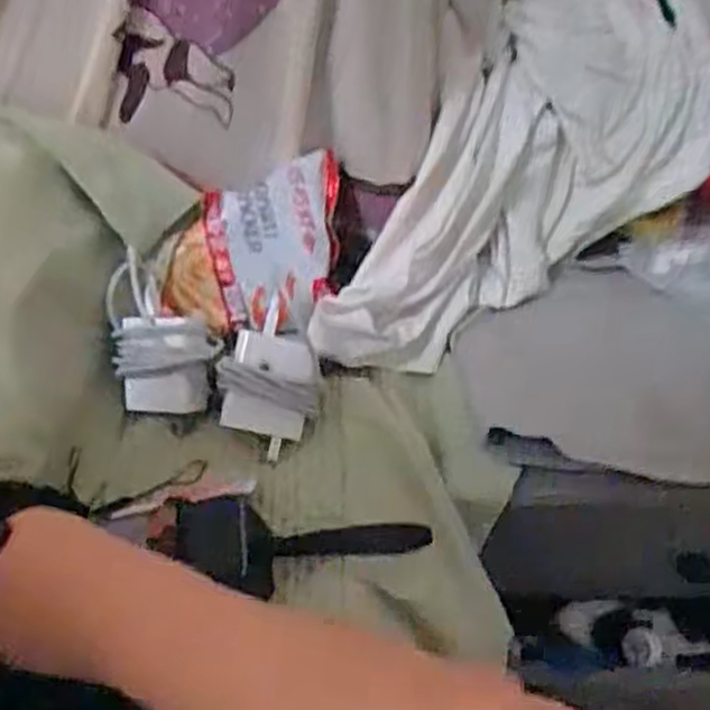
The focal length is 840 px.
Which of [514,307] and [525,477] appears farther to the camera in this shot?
[514,307]

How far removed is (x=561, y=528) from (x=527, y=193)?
0.24 m

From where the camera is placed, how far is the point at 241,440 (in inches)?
21.36

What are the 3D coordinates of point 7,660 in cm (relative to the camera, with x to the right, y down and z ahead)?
(-12.2, 10.7, 29.5)

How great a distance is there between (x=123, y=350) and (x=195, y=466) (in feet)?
0.28

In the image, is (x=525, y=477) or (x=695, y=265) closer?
(x=525, y=477)

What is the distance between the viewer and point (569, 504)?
21.24 inches

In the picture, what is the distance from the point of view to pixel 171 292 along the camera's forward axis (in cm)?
57.9

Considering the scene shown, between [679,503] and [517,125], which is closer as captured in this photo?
[679,503]

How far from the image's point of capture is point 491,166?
588 millimetres

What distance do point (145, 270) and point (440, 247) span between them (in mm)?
198

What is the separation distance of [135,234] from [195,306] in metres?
0.06

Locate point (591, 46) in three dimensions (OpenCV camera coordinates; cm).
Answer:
(15.8, -20.5, 56.6)

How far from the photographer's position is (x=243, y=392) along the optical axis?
0.53 m

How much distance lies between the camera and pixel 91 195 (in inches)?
21.19

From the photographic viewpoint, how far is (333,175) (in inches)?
22.79

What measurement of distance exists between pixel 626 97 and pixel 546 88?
6.4 cm

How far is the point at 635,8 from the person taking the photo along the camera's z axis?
58.9 cm

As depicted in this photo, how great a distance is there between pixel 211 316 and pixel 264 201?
0.09 meters

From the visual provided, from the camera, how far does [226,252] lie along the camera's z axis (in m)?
0.57

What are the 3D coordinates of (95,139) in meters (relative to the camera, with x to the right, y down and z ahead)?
(-0.158, -0.131, 0.535)
